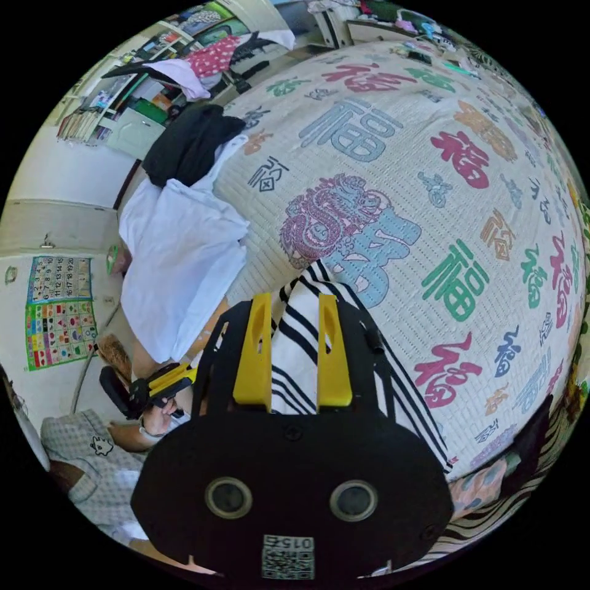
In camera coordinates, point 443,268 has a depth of 0.174 m.
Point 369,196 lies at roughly 0.197 m from the camera.
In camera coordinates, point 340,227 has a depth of 0.213 m.
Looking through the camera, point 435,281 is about 0.180 m away.
